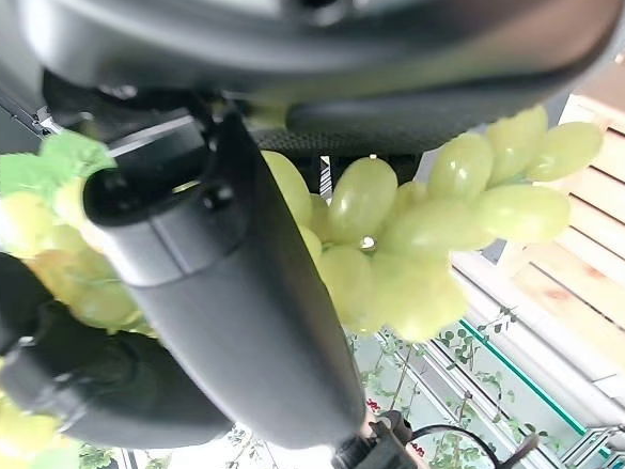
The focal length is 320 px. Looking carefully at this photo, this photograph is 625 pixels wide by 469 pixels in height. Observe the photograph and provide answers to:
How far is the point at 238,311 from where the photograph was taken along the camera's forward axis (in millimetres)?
57

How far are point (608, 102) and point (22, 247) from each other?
0.458 metres

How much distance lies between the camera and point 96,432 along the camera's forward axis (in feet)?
0.286

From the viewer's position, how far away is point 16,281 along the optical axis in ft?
0.332

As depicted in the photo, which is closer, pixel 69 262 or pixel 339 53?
pixel 339 53

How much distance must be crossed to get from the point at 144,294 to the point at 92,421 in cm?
6.0

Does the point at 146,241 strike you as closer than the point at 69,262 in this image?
Yes

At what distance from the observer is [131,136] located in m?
0.051

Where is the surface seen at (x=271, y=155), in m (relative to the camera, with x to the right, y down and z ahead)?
(-0.012, -0.023, 0.096)

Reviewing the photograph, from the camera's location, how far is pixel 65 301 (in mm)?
102

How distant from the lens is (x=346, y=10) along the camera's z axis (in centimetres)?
4.1

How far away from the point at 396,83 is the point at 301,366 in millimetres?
54

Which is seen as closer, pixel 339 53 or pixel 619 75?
pixel 339 53

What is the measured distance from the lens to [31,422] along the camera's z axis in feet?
0.330

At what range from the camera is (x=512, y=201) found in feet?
0.356

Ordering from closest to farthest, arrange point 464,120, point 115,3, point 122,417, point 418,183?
1. point 115,3
2. point 464,120
3. point 122,417
4. point 418,183

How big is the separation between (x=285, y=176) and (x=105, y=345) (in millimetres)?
76

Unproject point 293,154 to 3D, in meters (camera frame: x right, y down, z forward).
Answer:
(-0.006, -0.023, 0.093)

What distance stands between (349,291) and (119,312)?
0.253 feet

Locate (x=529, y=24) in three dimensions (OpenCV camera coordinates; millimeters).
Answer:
(27, -26, 42)

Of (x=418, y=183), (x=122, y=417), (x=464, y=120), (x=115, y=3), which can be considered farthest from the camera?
(x=418, y=183)

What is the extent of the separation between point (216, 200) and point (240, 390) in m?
0.040

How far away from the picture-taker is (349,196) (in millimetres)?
108
